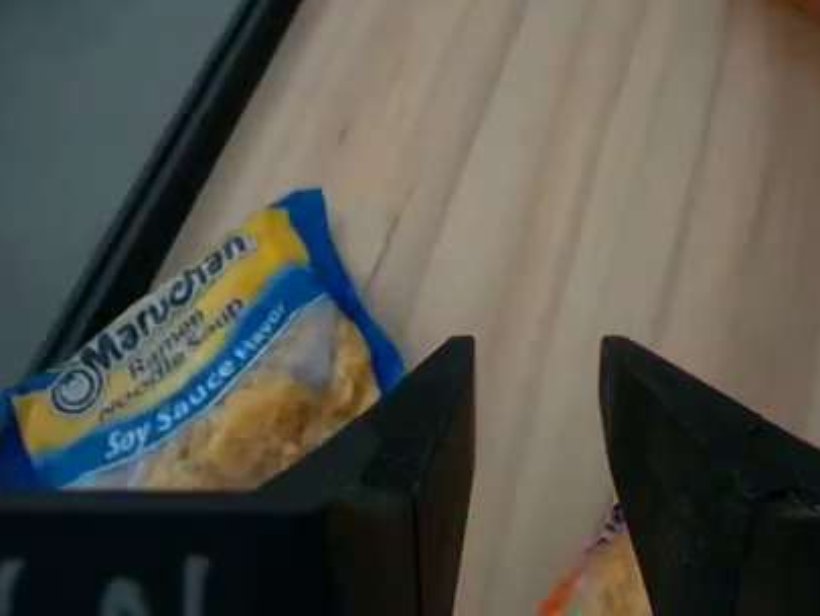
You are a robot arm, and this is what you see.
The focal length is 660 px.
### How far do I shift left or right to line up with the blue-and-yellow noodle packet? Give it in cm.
10.3 to the left

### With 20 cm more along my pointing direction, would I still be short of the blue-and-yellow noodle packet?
no

